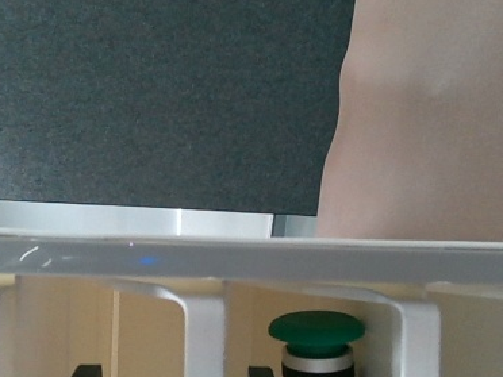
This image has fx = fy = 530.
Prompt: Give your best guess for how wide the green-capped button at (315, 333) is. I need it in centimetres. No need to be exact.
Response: 2 centimetres

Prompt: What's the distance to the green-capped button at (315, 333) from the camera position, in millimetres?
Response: 203 millimetres

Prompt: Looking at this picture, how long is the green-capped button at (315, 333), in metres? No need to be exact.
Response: 0.04 metres

